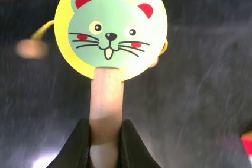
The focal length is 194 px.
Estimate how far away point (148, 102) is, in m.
0.255
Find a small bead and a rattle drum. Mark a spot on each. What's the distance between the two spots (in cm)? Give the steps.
Small bead: pixel (28, 48), depth ≈ 24.7 cm
Rattle drum: pixel (110, 25), depth ≈ 7.6 cm
Difference in the image plane ≈ 10.1 cm
Depth difference = 24.7 - 7.6 = 17.1 cm
Distance = √(difference in the image plane² + depth difference²) = √(10.1² + 17.1²) = 19.9 cm
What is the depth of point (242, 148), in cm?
25.9
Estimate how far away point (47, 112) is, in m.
0.237
